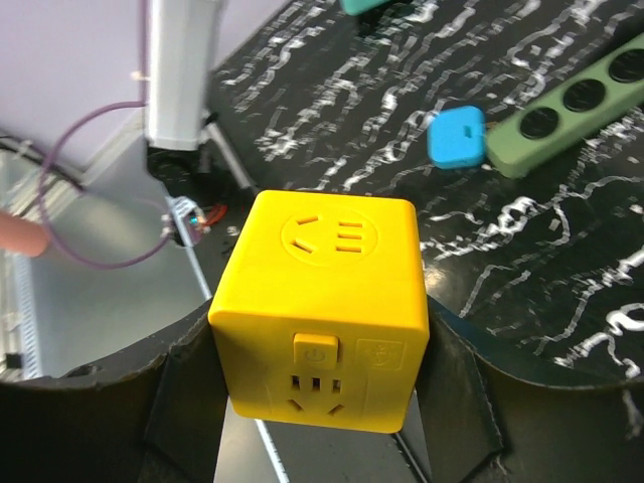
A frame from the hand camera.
- Compared with the spot now at the image centre, does the round switch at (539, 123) slip out of the picture later or earlier when the camera turns left?
- Earlier
- If a sideways scanning beam hits the round switch after the yellow plug, is it travelling toward the right or left?
- Right
- To slide the yellow plug horizontally in the image until it touches the green power strip, which way does the yellow plug move, right or left?
- Right
- Suppose one were moved onto the camera's line of sight to the other, both keeping their distances. Which of the yellow plug or the round switch would be blocked?
- The round switch
- Does hugging the left side of the frame give less or more clearance from the green power strip than hugging the right side?
- More
- If the camera's view of one object were obstructed by the other after lining them up, which would be doing the obstructing, the round switch or the yellow plug?
- The yellow plug
